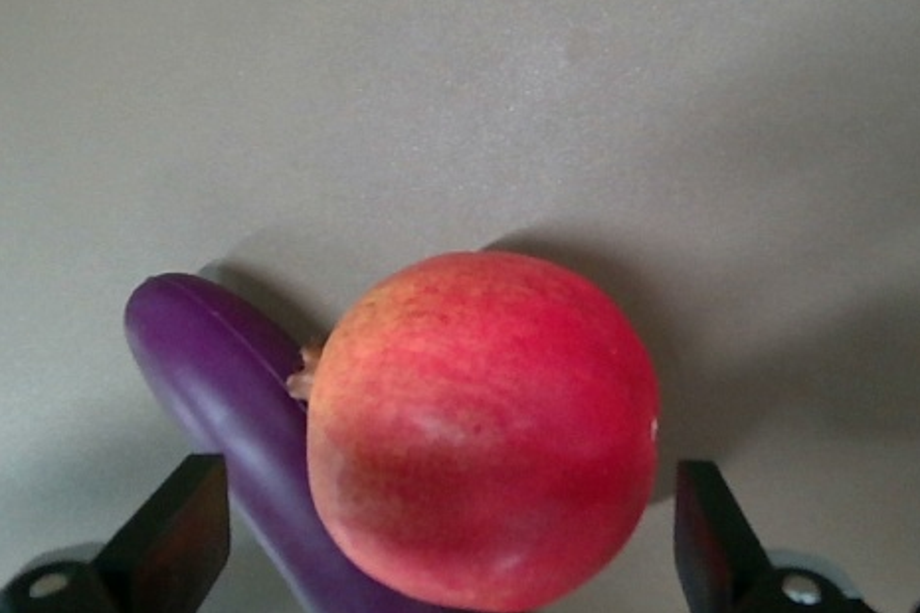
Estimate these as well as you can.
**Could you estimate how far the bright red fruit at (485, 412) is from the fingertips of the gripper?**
30 mm

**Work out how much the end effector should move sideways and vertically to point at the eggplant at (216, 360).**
left by 67 mm / up by 11 mm

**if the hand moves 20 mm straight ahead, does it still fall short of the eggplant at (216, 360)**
yes

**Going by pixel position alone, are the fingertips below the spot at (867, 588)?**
no

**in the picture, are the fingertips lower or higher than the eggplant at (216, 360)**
lower

